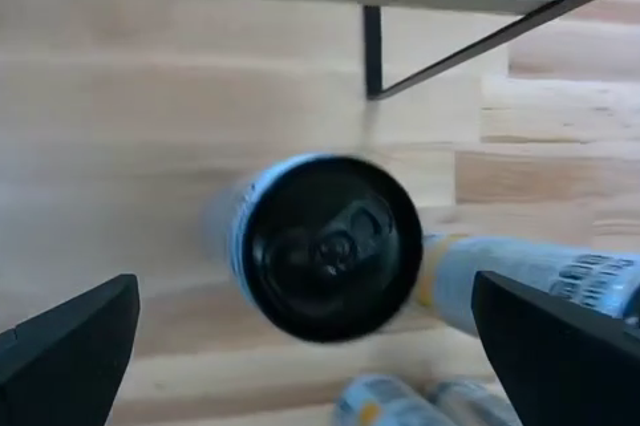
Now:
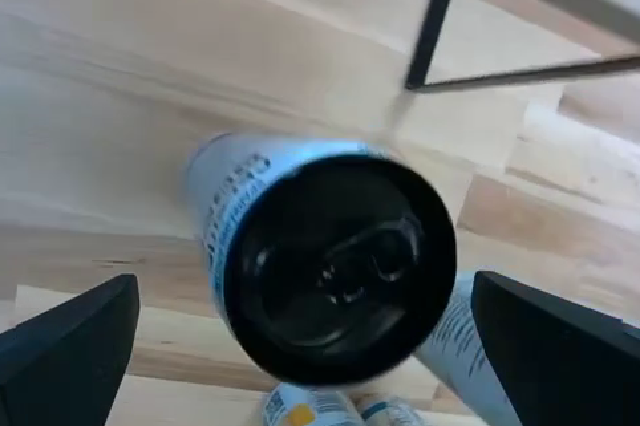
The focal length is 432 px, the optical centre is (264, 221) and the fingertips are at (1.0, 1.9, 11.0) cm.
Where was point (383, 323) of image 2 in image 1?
[380, 285]
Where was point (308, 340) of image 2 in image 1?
[323, 309]
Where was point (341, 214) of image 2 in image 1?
[319, 206]
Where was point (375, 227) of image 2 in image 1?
[347, 209]
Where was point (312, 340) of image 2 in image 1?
[326, 308]
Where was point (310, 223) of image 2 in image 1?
[296, 218]
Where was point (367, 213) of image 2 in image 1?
[338, 201]
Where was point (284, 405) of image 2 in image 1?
[352, 407]
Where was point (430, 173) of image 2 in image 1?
[414, 162]
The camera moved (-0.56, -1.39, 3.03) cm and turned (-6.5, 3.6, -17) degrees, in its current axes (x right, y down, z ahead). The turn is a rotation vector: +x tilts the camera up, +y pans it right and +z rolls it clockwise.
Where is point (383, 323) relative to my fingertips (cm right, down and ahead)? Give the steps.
In image 1: (380, 285)
Lens distortion: small
Corrected for the turn = (380, 285) rotated by (6.5, -3.6, 17) degrees = (334, 262)
Parallax in y = 262 − 323 = -61 px
Pixels from centre = 262 − 221 = 41 px
Depth = (focal length × move down − pixels from centre × move ahead) / parallax = (432 × (-1.39) − 41 × 3.03) / (-61) = (-600.48 − 124.23) / (-61) = -724.71 / (-61) = 11.9 cm
Right of the camera = (x − centre x) × depth / focal length = (383 − 264) × 11.9 / 432 = 3.3 cm
Down from the camera = (y − centre y) × depth / focal length = (323 − 221) × 11.9 / 432 = 2.8 cm
Offset = (right, down, depth) − fingertips = (3.3, 2.8, 11.9) − (1.0, 1.9, 11.0) = (2.3, 0.9, 0.9) cm
Between the fingers? maybe
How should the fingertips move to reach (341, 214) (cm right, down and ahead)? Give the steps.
In image 1: (319, 206)
Lens distortion: small
Corrected for the turn = (319, 206) rotated by (6.5, -3.6, 17) degrees = (302, 170)
Parallax in y = 170 − 214 = -44 px
Pixels from centre = 170 − 221 = -51 px
Depth = (focal length × move down − pixels from centre × move ahead) / parallax = (432 × (-1.39) − (-51) × 3.03) / (-44) = (-600.48 − (-154.53)) / (-44) = -445.95 / (-44) = 10.1 cm
Right of the camera = (x − centre x) × depth / focal length = (341 − 264) × 10.1 / 432 = 1.8 cm
Down from the camera = (y − centre y) × depth / focal length = (214 − 221) × 10.1 / 432 = -0.2 cm
Offset = (right, down, depth) − fingertips = (1.8, -0.2, 10.1) − (1.0, 1.9, 11.0) = (0.8, -2.1, -0.9) cm
Between the fingers? no
